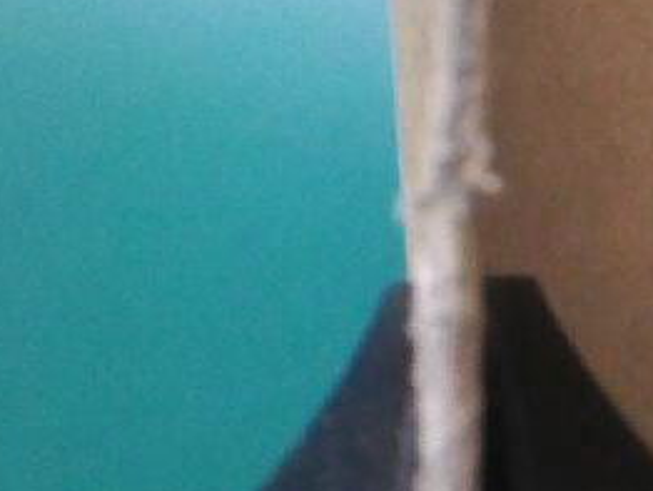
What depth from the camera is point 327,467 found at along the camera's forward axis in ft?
0.286

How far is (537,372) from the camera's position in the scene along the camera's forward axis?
0.319 ft

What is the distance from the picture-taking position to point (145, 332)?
14.58 inches

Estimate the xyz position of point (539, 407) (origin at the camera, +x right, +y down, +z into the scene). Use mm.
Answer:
(16, 12, 93)

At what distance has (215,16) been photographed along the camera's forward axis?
34.8 centimetres

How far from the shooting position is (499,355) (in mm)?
101

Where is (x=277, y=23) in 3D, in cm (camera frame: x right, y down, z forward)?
(-1.4, -6.1, 33.6)

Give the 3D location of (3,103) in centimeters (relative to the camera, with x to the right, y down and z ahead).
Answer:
(-10.0, -4.5, 39.5)

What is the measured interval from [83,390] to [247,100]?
10.4 centimetres

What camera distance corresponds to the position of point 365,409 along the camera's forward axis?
3.70 inches

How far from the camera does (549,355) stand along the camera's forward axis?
100mm

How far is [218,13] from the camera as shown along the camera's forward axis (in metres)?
0.348

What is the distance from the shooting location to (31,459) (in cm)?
40.0
